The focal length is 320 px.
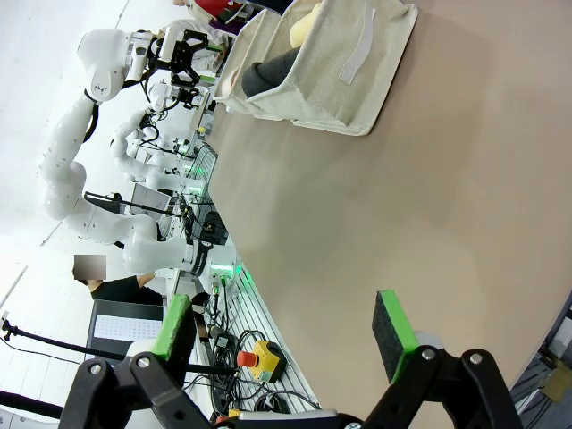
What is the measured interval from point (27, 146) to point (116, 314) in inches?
191.35

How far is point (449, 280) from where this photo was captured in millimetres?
263

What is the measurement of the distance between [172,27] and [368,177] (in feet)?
1.706

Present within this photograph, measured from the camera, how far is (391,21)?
384 mm

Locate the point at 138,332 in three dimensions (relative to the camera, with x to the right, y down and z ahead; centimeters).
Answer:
(-65.8, 49.8, 127.9)

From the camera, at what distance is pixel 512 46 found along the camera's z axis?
0.767 feet

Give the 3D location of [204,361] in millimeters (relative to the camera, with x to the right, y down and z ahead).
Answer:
(-330, 565, 1193)

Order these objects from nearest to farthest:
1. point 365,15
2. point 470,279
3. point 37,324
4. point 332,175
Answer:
point 470,279, point 365,15, point 332,175, point 37,324

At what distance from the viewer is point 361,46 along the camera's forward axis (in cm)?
37.2

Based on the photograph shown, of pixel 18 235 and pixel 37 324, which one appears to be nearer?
pixel 37 324

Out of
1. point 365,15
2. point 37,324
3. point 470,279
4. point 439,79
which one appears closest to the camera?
point 470,279

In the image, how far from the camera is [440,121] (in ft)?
1.025

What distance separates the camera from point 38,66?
12.532 ft

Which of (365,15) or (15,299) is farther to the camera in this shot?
(15,299)

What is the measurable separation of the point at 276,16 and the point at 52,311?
4155 millimetres

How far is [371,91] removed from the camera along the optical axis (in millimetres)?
404

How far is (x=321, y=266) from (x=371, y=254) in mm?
98

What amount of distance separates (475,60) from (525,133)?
0.372ft

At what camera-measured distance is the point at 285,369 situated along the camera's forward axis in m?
0.716

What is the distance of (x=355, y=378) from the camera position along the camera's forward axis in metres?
0.326

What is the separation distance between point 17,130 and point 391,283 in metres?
6.095

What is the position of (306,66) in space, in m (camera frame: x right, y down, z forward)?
(0.023, -0.182, 0.355)

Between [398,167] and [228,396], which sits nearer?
[398,167]
